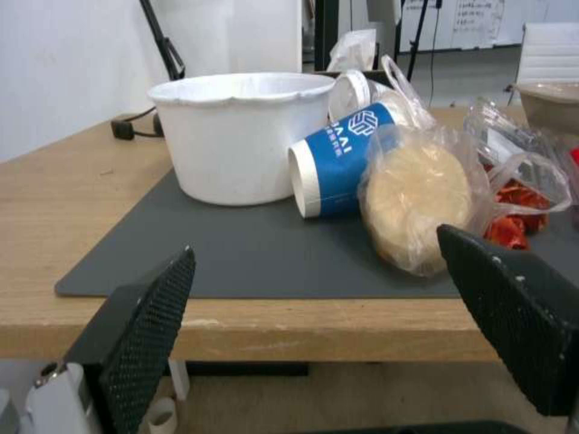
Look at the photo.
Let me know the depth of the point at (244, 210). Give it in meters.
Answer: Maybe 0.319 m.
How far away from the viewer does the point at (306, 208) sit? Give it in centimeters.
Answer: Somewhere near 28.0 cm.
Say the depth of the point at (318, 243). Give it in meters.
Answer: It's about 0.265 m away.
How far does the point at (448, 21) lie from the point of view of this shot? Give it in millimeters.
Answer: Approximately 2254 mm.
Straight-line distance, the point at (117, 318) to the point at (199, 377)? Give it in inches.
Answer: Looks like 44.7 in.
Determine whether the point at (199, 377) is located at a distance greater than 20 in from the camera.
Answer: yep
